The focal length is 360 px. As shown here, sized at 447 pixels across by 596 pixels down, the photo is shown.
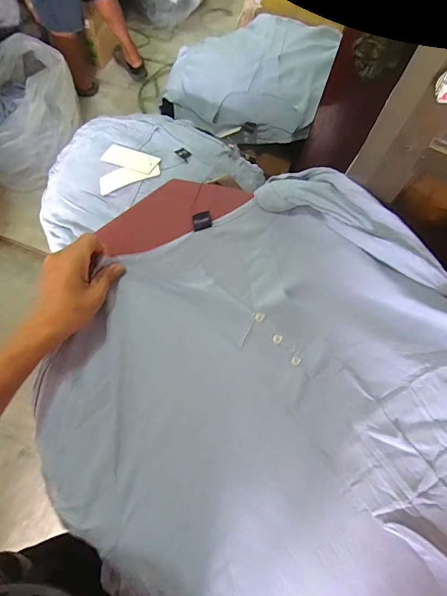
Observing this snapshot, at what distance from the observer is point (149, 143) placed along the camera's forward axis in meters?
0.72

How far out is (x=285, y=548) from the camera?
0.35 m

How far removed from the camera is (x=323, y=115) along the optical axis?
0.64 meters

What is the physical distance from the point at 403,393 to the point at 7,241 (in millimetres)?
1428

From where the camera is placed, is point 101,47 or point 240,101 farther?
point 101,47

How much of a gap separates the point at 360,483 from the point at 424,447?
8.0 cm

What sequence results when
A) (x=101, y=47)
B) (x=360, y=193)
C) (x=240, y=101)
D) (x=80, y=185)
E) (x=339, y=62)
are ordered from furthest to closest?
(x=101, y=47) > (x=240, y=101) > (x=80, y=185) > (x=339, y=62) > (x=360, y=193)

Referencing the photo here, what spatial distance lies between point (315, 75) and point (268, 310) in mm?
648

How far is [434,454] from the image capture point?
1.234 ft

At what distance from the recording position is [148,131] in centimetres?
73.2

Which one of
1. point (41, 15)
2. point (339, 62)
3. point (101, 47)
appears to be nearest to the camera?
point (339, 62)

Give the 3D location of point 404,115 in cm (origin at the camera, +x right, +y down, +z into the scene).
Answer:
(17.5, -17.7, 35.1)

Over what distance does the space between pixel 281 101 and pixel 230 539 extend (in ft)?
2.72

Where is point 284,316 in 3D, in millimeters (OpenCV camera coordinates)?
(71, 21, 421)

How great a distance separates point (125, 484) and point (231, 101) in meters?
0.81

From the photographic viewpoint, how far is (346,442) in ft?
1.23

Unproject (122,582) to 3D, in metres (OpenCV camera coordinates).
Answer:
(-0.095, 0.268, 0.342)

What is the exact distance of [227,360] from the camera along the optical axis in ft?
1.33

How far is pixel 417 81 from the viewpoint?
0.32 meters

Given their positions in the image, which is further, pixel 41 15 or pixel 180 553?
pixel 41 15

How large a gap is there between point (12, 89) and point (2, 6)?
344 mm

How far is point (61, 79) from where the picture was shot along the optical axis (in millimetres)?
1276

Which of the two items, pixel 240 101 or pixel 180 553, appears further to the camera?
pixel 240 101
